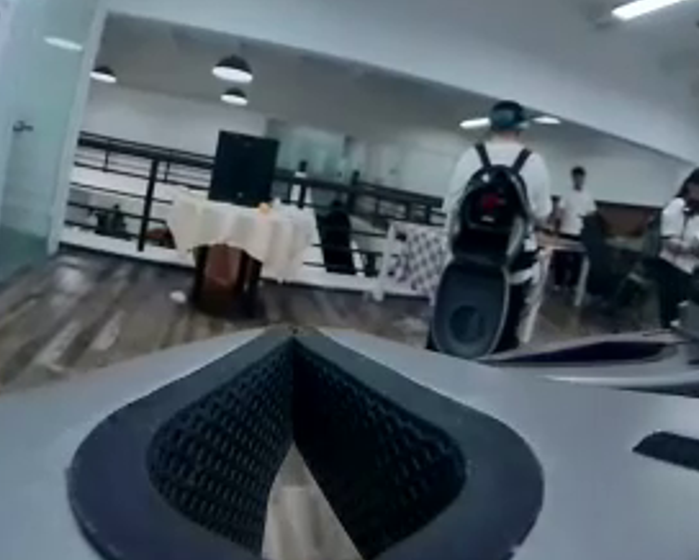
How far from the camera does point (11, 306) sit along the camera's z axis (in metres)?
1.781

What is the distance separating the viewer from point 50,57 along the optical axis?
68.99 inches

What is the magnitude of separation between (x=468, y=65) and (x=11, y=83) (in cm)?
375.4

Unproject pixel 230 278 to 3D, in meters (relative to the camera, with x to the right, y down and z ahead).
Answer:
(-0.900, 0.018, 2.954)

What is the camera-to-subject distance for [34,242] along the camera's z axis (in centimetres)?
234.3

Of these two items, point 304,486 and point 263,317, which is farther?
point 263,317

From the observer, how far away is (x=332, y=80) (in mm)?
3958

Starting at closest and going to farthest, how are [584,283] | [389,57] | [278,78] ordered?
[389,57], [278,78], [584,283]

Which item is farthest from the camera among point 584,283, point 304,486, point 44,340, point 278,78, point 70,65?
point 584,283

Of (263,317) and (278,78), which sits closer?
(263,317)

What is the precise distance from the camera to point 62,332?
179.4cm

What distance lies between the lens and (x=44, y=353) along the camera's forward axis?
1.580m

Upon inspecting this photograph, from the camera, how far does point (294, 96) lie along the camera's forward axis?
152.92 inches

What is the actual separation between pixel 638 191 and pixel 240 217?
5.370 meters

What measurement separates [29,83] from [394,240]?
2974mm

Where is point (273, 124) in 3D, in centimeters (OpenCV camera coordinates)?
(-80.6, -165.7, 392.4)

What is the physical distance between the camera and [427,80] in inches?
128.85

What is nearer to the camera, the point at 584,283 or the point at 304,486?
the point at 304,486

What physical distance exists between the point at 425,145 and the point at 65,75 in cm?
379.2

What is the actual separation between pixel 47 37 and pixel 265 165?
1687 millimetres

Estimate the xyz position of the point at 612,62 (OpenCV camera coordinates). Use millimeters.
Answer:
(3326, -2313, 3873)

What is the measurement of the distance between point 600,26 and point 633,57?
27.57 inches

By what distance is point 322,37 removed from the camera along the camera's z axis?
9.345ft
